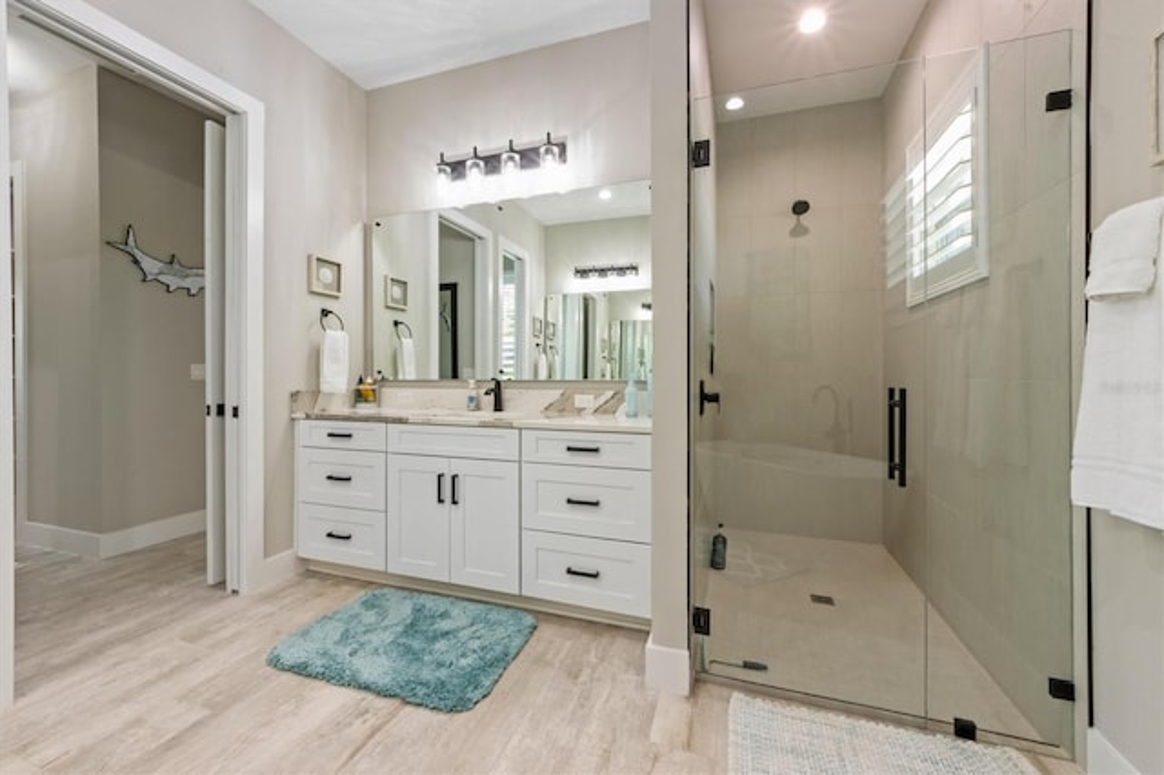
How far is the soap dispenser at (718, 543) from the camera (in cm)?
183.0
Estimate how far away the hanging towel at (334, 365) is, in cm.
277.0
